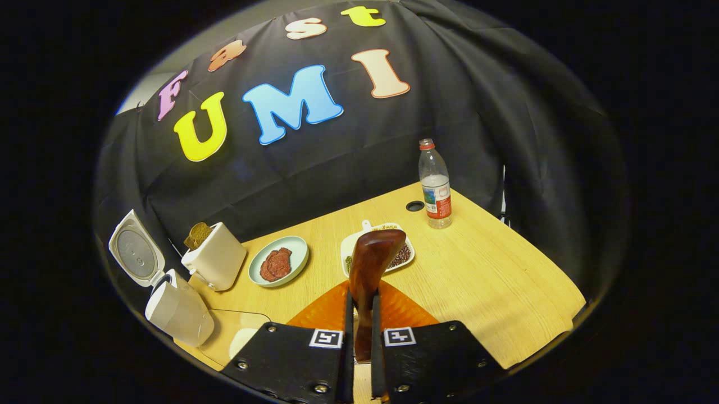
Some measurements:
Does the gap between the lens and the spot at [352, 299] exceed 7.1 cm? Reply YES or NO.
YES.
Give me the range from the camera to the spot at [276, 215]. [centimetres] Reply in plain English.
Depth: 75.9 cm.
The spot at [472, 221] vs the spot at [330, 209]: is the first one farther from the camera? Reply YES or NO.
NO.
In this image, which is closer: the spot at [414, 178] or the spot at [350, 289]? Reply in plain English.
Should be the spot at [350, 289].
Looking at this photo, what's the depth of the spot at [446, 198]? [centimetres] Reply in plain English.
Looks like 33.9 cm.
